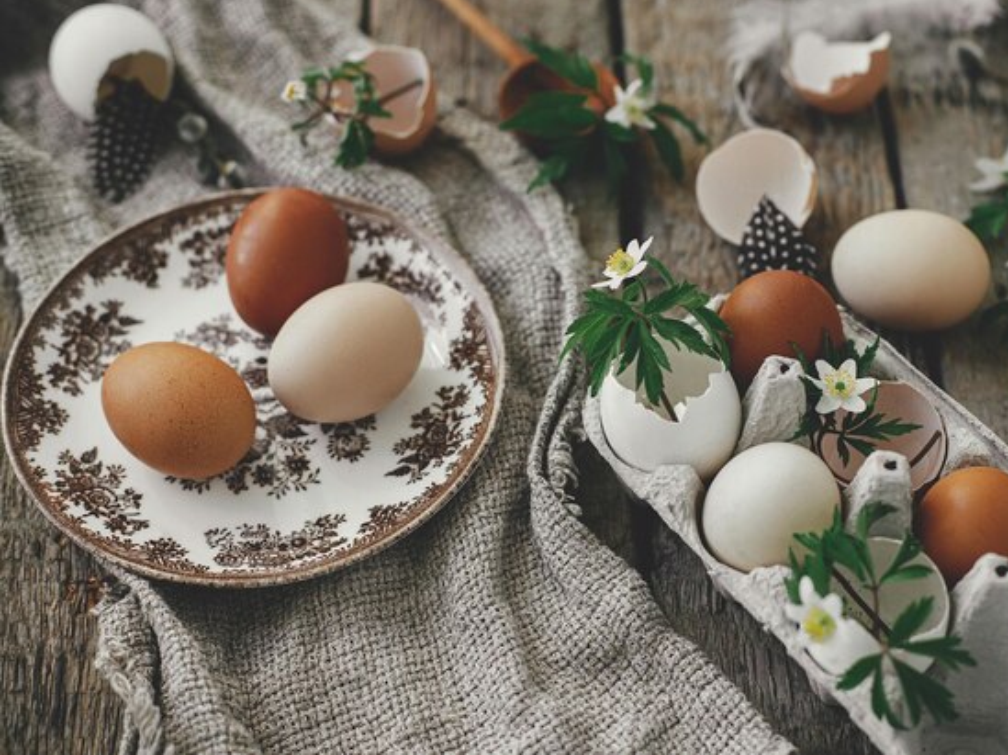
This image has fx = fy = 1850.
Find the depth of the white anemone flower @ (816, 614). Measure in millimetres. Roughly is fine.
Estimated at 570 mm.
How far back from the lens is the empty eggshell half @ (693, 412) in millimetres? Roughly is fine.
It's 622 mm away.
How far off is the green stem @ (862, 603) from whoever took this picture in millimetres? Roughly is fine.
It's roughly 585 mm from the lens.
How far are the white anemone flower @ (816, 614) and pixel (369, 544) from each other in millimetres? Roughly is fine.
They're about 172 mm apart.
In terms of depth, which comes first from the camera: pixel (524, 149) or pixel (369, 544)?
Closer: pixel (369, 544)
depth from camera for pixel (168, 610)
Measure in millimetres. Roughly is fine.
Maybe 646 mm.
